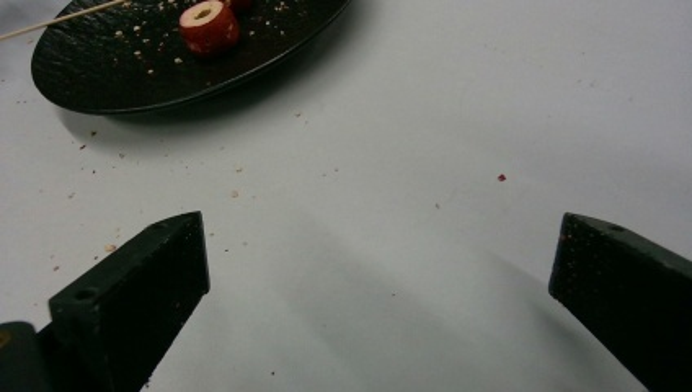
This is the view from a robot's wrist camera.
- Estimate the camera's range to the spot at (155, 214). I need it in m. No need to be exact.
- Roughly 0.15 m.
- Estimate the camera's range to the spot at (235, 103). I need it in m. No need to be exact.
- Roughly 0.19 m.
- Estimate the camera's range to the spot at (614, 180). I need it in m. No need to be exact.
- Roughly 0.12 m.
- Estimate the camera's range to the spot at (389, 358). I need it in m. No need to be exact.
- Roughly 0.10 m.
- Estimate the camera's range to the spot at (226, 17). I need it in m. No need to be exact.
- Roughly 0.19 m.
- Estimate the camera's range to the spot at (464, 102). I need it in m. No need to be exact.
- Roughly 0.16 m.
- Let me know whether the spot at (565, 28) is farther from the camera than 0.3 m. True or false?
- False
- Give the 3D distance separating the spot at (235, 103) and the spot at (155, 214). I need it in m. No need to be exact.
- Close to 0.07 m.
